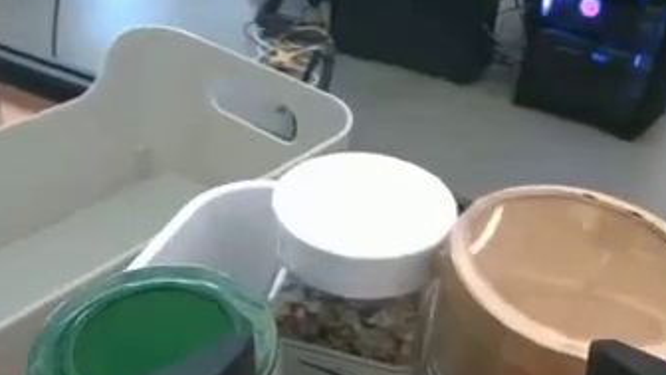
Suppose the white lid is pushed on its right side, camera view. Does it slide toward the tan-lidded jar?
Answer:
no
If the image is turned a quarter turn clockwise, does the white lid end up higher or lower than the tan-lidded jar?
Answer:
higher
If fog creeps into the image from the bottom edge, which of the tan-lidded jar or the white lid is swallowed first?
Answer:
the tan-lidded jar
